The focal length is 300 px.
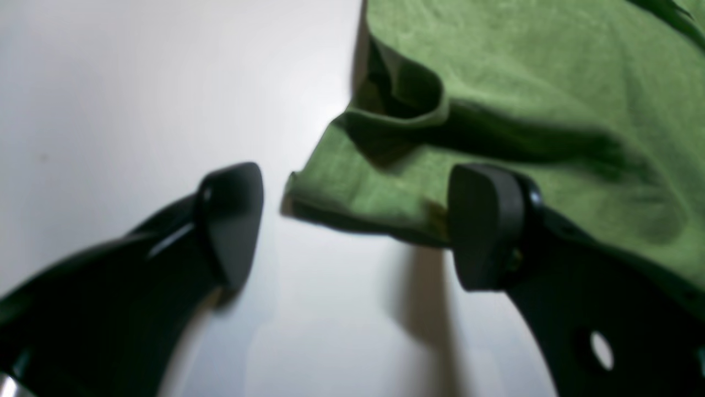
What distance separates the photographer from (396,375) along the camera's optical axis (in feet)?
0.382

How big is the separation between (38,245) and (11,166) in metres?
0.034

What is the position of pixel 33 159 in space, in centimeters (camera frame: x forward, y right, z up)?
(11.3, -12.5, 1.6)

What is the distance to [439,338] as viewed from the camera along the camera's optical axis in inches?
4.87

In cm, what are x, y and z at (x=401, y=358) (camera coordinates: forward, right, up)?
(11.9, 1.7, -6.2)

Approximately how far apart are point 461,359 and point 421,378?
0.062 feet

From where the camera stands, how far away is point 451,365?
121 millimetres

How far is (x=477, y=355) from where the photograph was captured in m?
0.124

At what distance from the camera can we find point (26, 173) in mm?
111

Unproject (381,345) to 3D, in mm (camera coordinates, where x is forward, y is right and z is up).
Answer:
(119, 9, -57)

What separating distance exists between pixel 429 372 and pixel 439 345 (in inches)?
0.42

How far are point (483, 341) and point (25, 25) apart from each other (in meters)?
0.239

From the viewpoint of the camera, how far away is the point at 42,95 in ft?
0.393

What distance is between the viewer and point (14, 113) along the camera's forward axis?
115mm

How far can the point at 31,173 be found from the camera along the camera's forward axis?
11.2 cm

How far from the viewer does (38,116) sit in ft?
0.385
